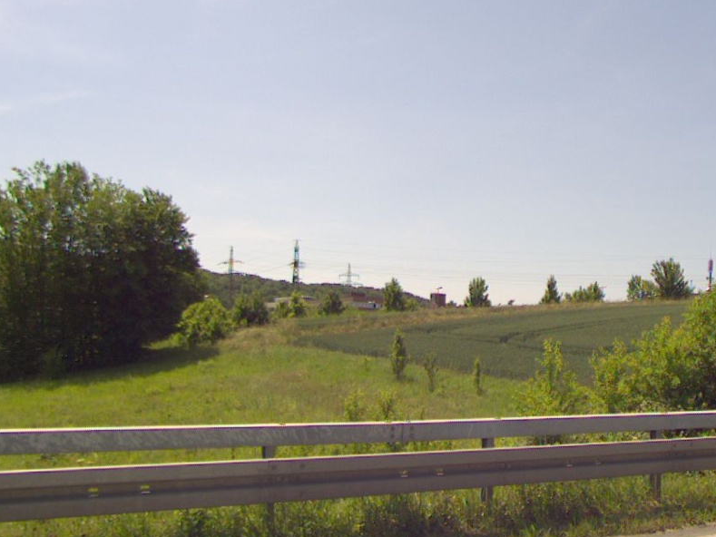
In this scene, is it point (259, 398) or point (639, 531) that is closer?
point (639, 531)

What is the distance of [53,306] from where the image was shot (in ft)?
239

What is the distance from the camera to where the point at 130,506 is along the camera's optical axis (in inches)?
237

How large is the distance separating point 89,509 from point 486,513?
333 centimetres

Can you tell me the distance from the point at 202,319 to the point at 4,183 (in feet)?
61.2

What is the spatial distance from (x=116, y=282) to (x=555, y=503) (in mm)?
68813

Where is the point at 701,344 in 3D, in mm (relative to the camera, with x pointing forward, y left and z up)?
(26013, -10354, -2180)

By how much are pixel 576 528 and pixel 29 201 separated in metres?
71.4

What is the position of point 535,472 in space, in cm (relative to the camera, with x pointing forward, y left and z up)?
(744, -153, -167)

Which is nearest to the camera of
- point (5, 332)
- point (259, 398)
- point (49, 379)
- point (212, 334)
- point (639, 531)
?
point (639, 531)

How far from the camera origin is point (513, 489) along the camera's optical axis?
7656mm

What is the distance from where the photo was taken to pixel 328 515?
695 cm

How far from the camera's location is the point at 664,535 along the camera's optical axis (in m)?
7.23

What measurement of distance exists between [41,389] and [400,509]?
58261 mm

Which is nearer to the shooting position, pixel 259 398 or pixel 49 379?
pixel 259 398

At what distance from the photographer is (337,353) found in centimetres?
6292

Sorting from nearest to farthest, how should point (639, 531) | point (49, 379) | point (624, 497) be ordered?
point (639, 531)
point (624, 497)
point (49, 379)

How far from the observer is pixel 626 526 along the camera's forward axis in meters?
7.45

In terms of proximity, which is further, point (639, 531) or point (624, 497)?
point (624, 497)

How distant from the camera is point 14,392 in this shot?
199 ft

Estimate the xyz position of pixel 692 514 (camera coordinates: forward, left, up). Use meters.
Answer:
(7.80, -3.06, -2.16)

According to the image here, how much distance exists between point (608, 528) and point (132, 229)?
69.6 meters

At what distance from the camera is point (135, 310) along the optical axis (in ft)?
244
